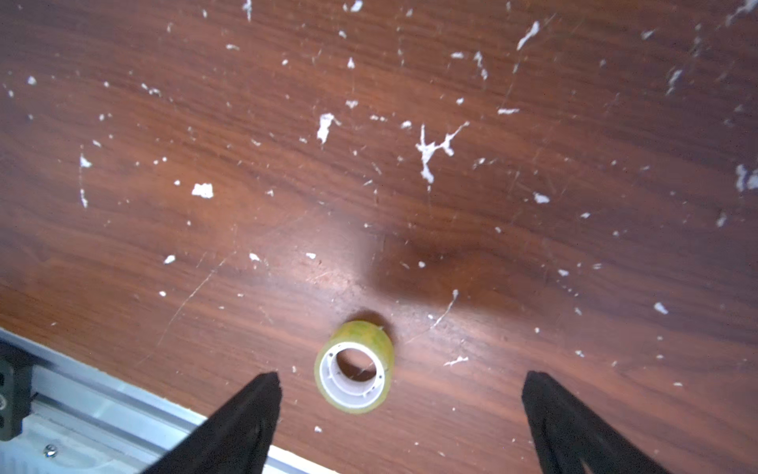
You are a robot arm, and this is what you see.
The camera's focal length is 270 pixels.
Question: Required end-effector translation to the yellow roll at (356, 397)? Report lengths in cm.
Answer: 2.4 left; 5.3 down; 3.4 forward

